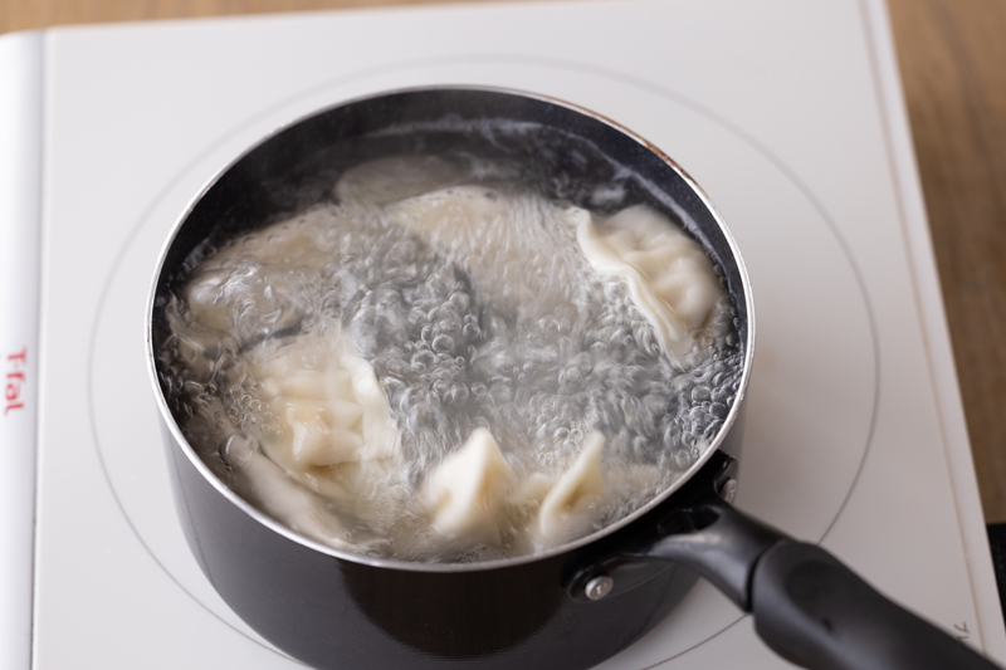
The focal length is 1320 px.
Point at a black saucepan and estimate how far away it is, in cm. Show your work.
Pixel: (562, 578)
Edge pixels: (210, 189), (990, 666)
Size in the image = √((990 − 210)² + (666 − 189)²) = 914 px
Physical size ≈ 26.6 cm
Distance from the camera = focal length × physical size ÷ size in the image = 1320 × 26.6 ÷ 914 = 38.4 cm
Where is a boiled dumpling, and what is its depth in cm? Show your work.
Pixel: (496, 243)
Edge pixels: (403, 200), (576, 288)
Size in the image = √((576 − 403)² + (288 − 200)²) = 194 px
Physical size ≈ 6.8 cm
Distance from the camera = focal length × physical size ÷ size in the image = 1320 × 6.8 ÷ 194 = 46.3 cm
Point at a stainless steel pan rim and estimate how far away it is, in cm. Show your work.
Pixel: (497, 562)
Edge pixels: (155, 391), (753, 316)
Size in the image = √((753 − 155)² + (391 − 316)²) = 603 px
Physical size ≈ 16.8 cm
Distance from the camera = focal length × physical size ÷ size in the image = 1320 × 16.8 ÷ 603 = 36.8 cm
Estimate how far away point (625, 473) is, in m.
0.406
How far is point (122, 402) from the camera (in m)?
0.466
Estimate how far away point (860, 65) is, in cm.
54.0
